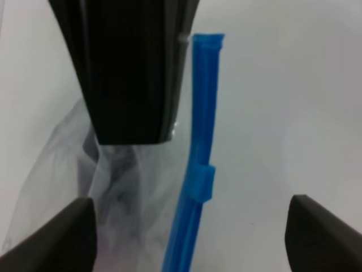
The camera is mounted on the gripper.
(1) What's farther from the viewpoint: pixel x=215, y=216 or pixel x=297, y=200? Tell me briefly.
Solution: Pixel x=215, y=216, by depth.
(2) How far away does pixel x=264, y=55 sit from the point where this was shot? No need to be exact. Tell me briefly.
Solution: Maybe 16 centimetres.
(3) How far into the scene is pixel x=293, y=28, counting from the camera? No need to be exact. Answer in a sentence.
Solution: Pixel x=293, y=28 sits about 16 centimetres away.
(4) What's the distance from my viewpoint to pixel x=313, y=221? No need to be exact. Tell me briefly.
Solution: Roughly 10 centimetres.
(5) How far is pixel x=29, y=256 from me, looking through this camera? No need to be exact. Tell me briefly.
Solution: Depth: 8 centimetres.
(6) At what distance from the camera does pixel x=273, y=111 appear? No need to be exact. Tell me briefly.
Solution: Roughly 16 centimetres from the viewpoint.
